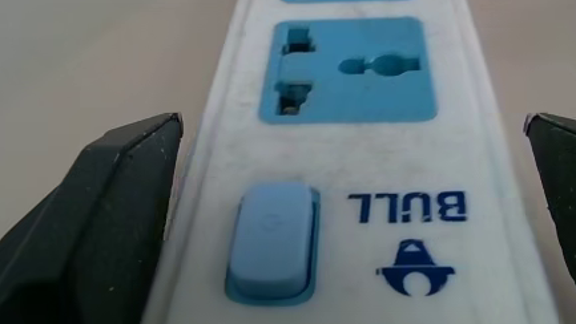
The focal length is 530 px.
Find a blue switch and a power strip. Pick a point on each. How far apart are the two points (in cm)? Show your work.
Blue switch: at (272, 254), depth ≈ 7.1 cm
Power strip: at (349, 258), depth ≈ 7.4 cm
Offset in the image plane ≈ 1.1 cm
Depth offset = 7.4 - 7.1 = 0.3 cm
Total distance = √(offset in the image plane² + depth offset²) = √(1.1² + 0.3²) = 1.1 cm
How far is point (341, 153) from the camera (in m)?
0.088
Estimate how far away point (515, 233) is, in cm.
7.4
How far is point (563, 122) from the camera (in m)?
0.094
